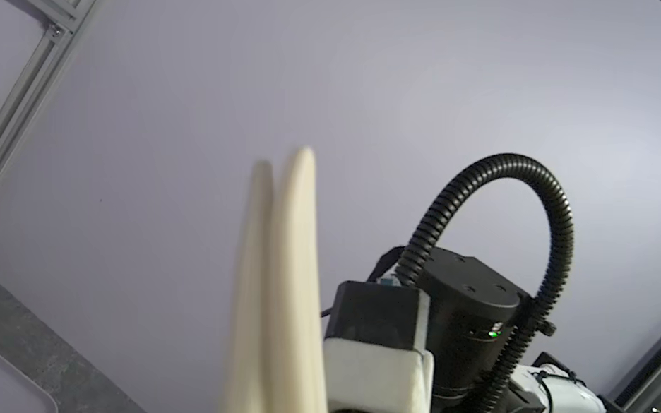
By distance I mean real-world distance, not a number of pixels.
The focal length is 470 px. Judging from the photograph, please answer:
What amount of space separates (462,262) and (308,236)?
18.3 cm

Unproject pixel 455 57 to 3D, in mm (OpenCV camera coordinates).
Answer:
(179, -198, 764)

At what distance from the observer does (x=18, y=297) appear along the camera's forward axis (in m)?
0.739

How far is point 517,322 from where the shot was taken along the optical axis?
241 millimetres

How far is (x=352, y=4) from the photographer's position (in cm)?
77.0

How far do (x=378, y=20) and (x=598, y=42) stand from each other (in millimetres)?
315

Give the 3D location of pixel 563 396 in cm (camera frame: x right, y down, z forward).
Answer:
(20.7, 16.2, 43.4)

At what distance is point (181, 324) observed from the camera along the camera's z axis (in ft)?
2.415

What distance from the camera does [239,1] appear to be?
30.44 inches

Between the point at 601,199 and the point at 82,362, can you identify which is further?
the point at 601,199

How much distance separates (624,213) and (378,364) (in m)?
0.743

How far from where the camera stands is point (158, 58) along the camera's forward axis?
0.772 metres

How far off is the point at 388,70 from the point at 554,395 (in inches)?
19.48

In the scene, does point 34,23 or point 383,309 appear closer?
point 383,309

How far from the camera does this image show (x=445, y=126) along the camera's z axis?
758mm

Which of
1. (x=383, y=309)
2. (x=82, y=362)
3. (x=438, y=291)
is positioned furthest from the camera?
(x=82, y=362)

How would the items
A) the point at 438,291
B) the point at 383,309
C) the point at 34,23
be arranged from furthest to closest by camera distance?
the point at 34,23 > the point at 438,291 > the point at 383,309

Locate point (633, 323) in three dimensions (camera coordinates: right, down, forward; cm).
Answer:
(44.7, 16.8, 74.2)

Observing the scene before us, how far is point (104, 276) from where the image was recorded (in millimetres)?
744

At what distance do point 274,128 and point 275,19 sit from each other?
15.2 centimetres

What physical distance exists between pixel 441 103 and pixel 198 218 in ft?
1.333

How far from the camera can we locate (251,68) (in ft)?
2.518

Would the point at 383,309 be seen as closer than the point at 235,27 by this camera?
Yes
